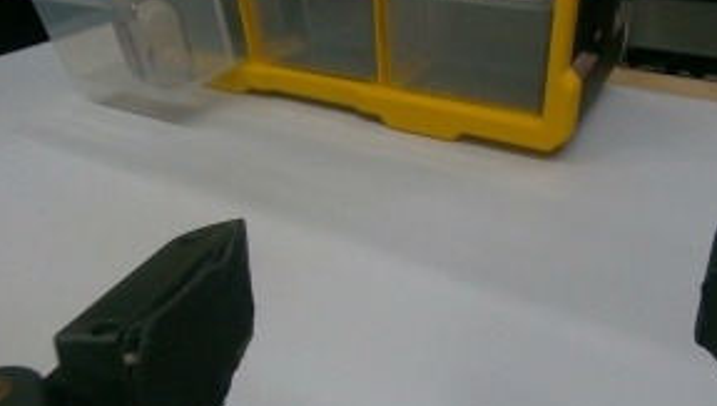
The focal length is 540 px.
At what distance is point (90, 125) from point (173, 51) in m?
0.10

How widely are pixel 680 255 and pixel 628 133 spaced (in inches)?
5.24

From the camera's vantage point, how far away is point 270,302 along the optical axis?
0.25m

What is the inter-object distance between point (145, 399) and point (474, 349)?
16.9 cm

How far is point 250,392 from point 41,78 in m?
0.45

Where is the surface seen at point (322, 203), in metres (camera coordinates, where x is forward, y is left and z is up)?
(0.316, 0.019, 0.000)

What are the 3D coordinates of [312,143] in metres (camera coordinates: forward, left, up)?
(0.381, 0.030, 0.041)

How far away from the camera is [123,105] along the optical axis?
464 millimetres

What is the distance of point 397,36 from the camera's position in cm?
36.4

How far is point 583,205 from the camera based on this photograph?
0.29 m

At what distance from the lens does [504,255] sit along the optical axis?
0.856ft

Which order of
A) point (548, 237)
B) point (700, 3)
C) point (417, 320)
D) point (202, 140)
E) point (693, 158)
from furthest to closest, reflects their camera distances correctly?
point (700, 3), point (202, 140), point (693, 158), point (548, 237), point (417, 320)

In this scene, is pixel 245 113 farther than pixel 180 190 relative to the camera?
Yes

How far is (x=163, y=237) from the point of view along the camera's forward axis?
0.30 metres

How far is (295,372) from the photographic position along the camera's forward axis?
216mm

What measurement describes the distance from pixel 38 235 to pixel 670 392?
0.32 m

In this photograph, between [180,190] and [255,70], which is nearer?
[180,190]

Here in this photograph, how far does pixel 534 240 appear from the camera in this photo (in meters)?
0.27

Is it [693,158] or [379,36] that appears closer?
[693,158]

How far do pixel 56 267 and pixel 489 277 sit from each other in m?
0.22

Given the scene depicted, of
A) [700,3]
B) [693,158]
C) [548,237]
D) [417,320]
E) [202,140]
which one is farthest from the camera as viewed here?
[700,3]

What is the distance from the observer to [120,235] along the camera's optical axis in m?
0.31

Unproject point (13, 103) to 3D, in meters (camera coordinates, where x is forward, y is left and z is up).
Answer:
(0.485, 0.283, 0.082)
